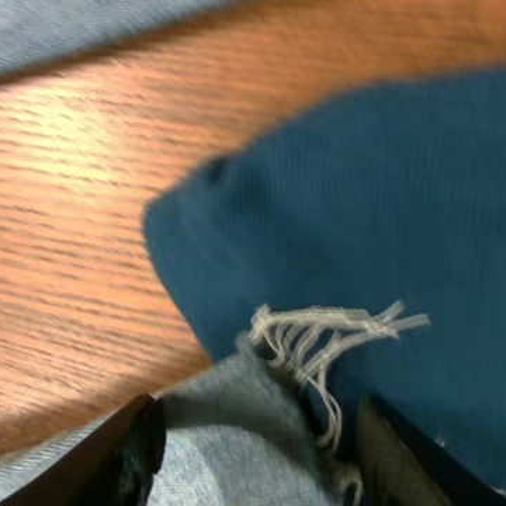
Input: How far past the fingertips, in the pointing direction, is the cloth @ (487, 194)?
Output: 1.2cm.
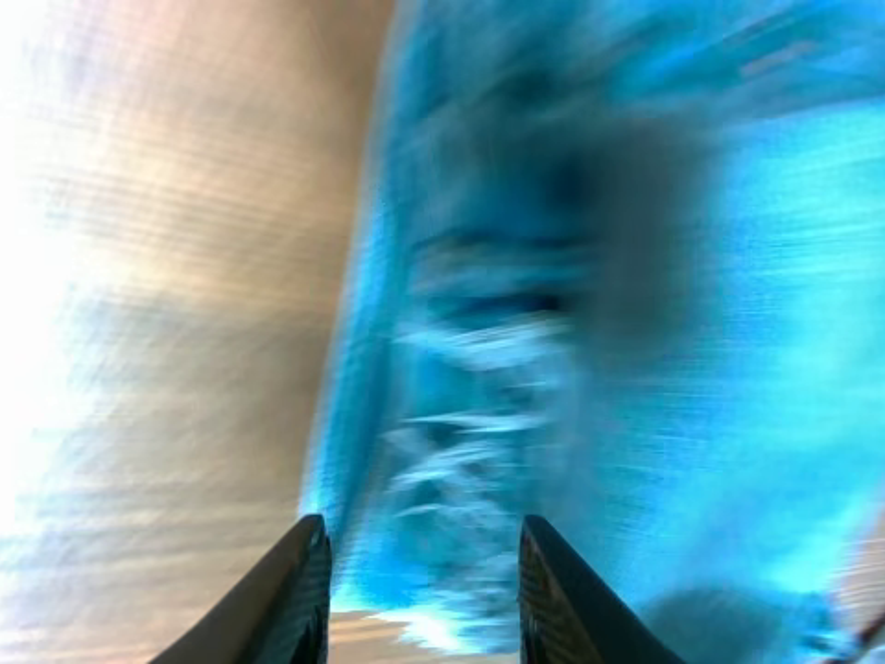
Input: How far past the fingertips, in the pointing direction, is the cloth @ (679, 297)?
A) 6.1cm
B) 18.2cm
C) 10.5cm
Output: C)
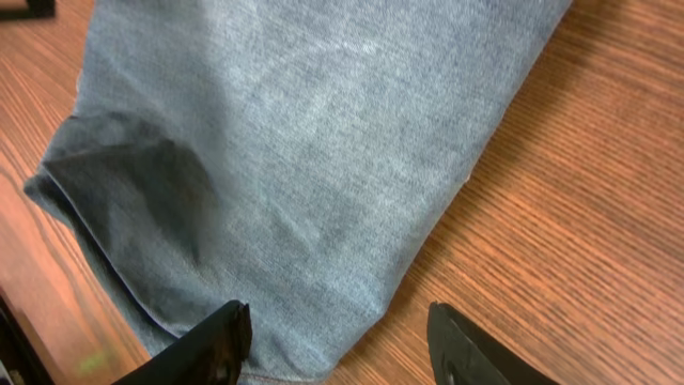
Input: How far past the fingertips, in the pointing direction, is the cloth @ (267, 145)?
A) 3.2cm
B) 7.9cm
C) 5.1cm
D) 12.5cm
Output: D)
